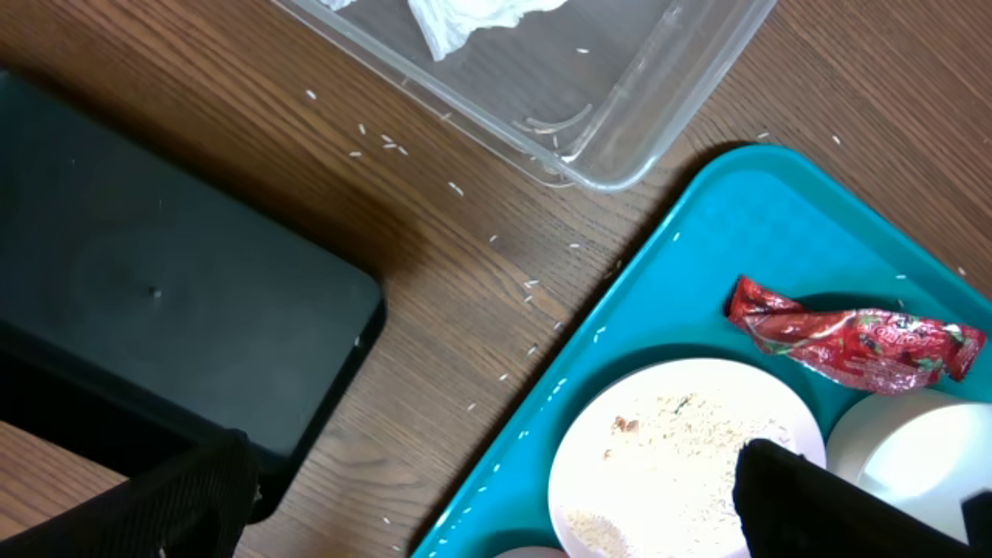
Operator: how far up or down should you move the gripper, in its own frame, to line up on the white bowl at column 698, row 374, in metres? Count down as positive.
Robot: 0.125
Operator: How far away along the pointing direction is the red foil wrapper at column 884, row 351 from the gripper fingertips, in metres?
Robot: 0.181
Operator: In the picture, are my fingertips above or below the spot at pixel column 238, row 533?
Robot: above
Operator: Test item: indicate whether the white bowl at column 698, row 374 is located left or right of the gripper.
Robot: right
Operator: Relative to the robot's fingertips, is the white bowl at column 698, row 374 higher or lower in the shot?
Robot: higher
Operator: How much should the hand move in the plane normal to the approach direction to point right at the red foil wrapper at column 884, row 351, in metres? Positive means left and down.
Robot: -0.233, 0.099
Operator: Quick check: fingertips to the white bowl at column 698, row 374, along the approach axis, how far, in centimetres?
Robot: 19.3
